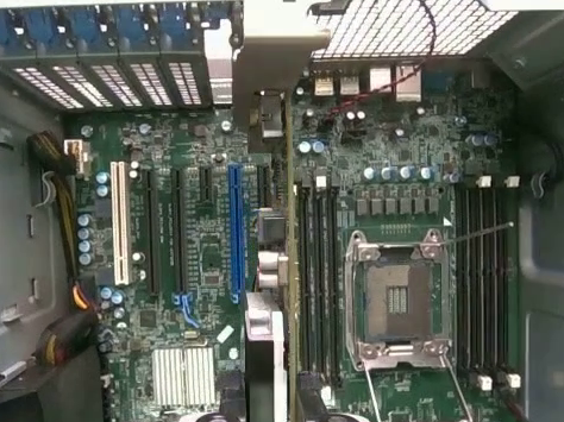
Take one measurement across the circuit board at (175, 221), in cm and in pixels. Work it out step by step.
Real span ≈ 21.7 cm
Endpoints: (166, 115), (193, 412)
Span in the image = sqrt((193 - 166)^2 + (412 - 115)^2) = 298 px
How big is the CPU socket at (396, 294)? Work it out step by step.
Real span ≈ 8.7 cm
Endpoints: (395, 243), (398, 365)
Span in the image = sqrt((398 - 395)^2 + (365 - 243)^2) = 122 px
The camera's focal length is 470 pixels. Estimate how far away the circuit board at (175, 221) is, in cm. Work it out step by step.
Distance = focal length * real span / span in the image = 470 * 21.7 / 298 = 34.2 cm
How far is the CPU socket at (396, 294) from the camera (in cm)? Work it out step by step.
Distance = focal length * real span / span in the image = 470 * 8.7 / 122 = 33.5 cm
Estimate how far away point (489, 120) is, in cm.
34.1
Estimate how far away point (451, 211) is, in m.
0.343
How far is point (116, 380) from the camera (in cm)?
34.4
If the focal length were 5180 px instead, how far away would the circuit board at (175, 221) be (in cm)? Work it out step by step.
Distance = focal length * real span / span in the image = 5180 * 21.7 / 298 = 377.2 cm
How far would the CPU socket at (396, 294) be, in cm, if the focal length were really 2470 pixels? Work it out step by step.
Distance = focal length * real span / span in the image = 2470 * 8.7 / 122 = 176.1 cm
